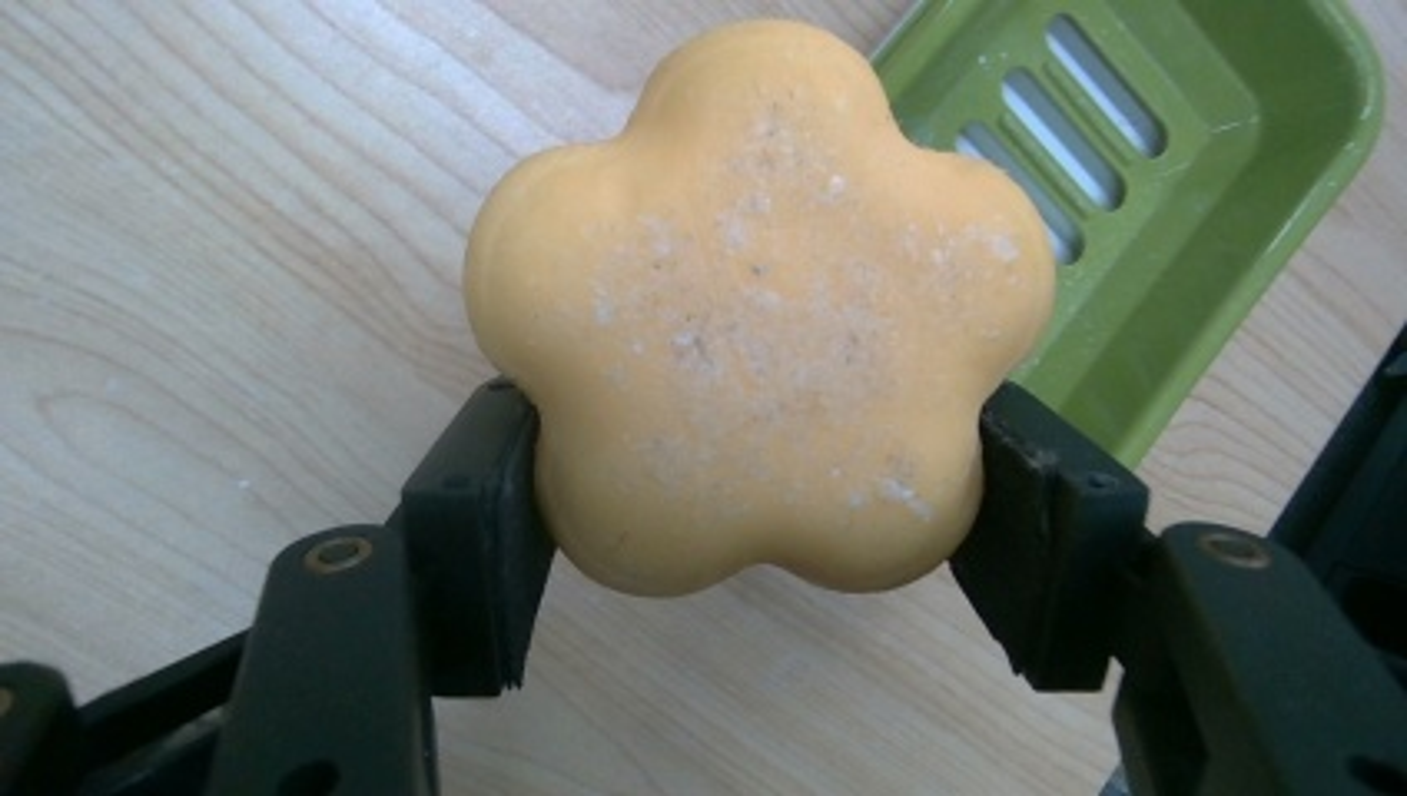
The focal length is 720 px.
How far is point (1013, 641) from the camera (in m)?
0.08
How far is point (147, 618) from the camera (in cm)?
14.1
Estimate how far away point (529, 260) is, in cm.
6.8
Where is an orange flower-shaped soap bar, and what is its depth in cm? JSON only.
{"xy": [761, 306], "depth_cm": 7.0}
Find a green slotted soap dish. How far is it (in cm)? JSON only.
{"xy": [1239, 150], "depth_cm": 17.4}
